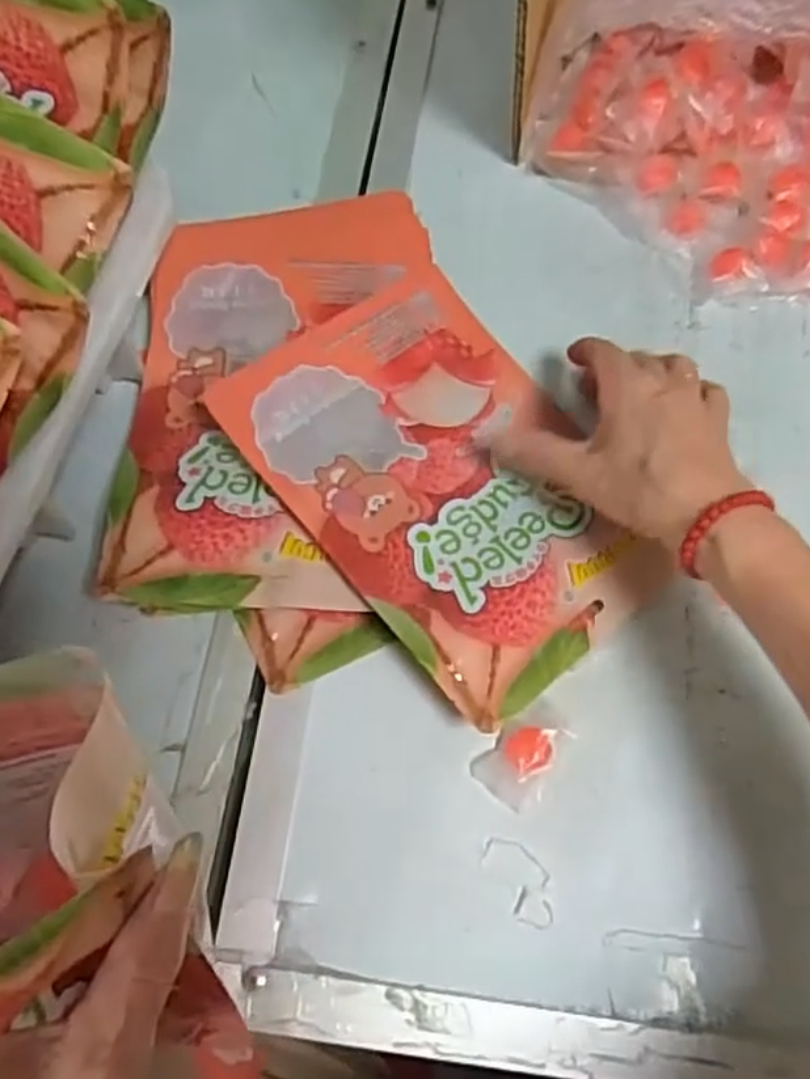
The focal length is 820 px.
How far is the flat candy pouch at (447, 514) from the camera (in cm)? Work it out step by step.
Edge pixels: (314, 328), (586, 654)
Physical size ≈ 21.9 cm
Apparent size = √((586 − 314)² + (654 − 328)²) = 425 px
Distance from the camera = focal length × physical size ÷ apparent size = 820 × 21.9 ÷ 425 = 42.3 cm
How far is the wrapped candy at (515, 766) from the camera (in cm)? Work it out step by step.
Edge pixels: (559, 726), (514, 811)
Physical size ≈ 4.5 cm
Apparent size = √((559 − 514)² + (811 − 726)²) = 96 px
Distance from the camera = focal length × physical size ÷ apparent size = 820 × 4.5 ÷ 96 = 38.4 cm
